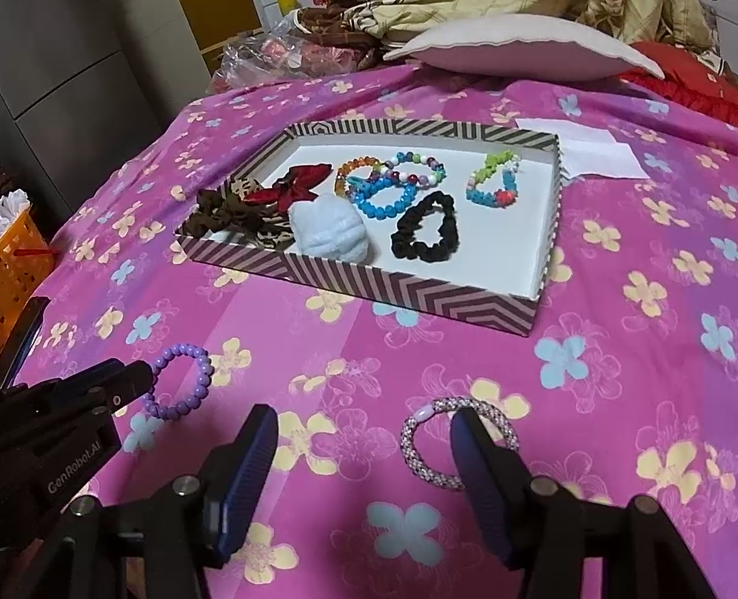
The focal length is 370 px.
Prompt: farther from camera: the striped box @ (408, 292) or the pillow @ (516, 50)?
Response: The pillow.

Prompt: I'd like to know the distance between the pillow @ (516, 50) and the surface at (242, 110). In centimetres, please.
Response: 55 centimeters.

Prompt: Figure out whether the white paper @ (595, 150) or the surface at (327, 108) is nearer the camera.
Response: The white paper @ (595, 150).

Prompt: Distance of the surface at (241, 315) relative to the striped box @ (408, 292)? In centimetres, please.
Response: 14 centimeters.

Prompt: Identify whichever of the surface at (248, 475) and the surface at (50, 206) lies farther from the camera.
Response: The surface at (50, 206).

